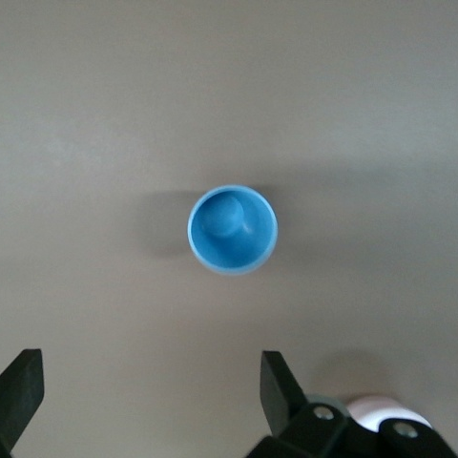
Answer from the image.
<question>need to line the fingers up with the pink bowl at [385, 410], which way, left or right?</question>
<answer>right</answer>
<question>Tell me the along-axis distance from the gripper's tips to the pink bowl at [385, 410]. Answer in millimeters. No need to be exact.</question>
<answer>275</answer>
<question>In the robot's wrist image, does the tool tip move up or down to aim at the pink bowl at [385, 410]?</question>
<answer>down</answer>
